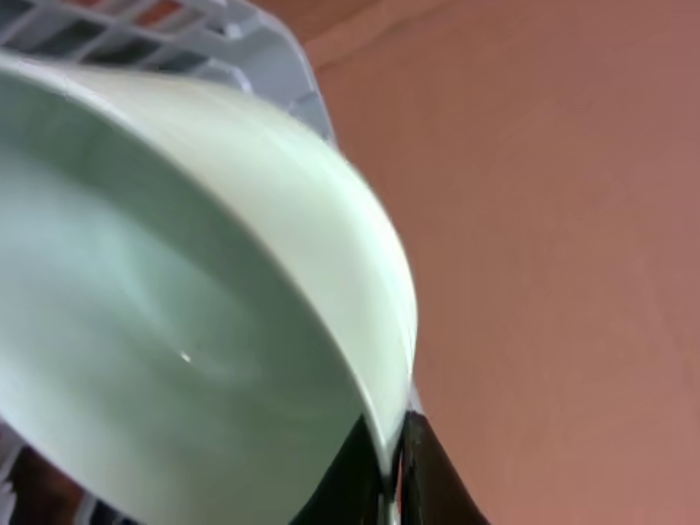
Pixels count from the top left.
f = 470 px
closer one? the mint bowl at (145, 292) / the surface at (463, 413)
Tell me briefly.
It's the mint bowl at (145, 292).
What depth does the camera see the surface at (579, 191) at? Report lengths in cm. Tell me briefly.
That's 35.7 centimeters.
Please compute the straight-line distance between the mint bowl at (145, 292) and the surface at (671, 51). Report lengths in cm. Tell me briefly.
Approximately 38.4 centimeters.
Checking: how far is the surface at (671, 51) from my camera right now? Report lengths in cm. Tell me briefly.
I'd estimate 32.7 centimeters.
I want to know how far the surface at (543, 445) is from the camera. Report lengths in cm. Tell me briefly.
I'd estimate 37.0 centimeters.
is the surface at (372, 175) further away than 80 centimeters from cam
no
The surface at (543, 445) and the surface at (579, 191): distance? Report lengths in cm. Tell me briefly.
About 20.6 centimeters apart.
What's the distance from my viewpoint to the surface at (493, 400)? Report lengths in cm. Tell me briefly.
Depth: 38.7 centimeters.
